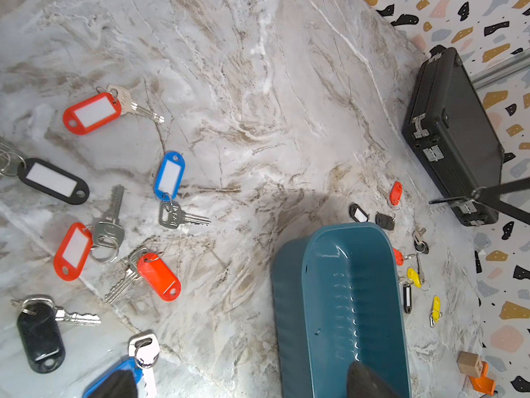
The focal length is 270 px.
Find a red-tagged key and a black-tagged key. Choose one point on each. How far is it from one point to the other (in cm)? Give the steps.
Red-tagged key: at (95, 111), depth ≈ 23.0 cm
Black-tagged key: at (39, 173), depth ≈ 20.5 cm
Difference in the image plane ≈ 6.1 cm
Depth difference = 23.0 - 20.5 = 2.5 cm
Total distance = √(difference in the image plane² + depth difference²) = √(6.1² + 2.5²) = 6.6 cm
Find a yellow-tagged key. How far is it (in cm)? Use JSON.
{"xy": [436, 314], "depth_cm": 51.4}
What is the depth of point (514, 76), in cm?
67.3
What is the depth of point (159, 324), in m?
0.245
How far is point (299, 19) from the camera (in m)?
0.390
